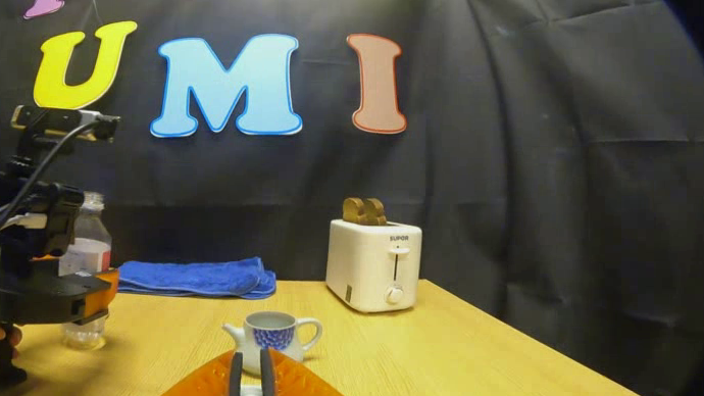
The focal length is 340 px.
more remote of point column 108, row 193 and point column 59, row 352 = point column 108, row 193
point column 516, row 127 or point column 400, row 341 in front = point column 400, row 341
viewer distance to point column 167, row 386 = 23.2 cm
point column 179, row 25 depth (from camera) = 64.9 cm
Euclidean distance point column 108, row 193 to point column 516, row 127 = 102.9 cm
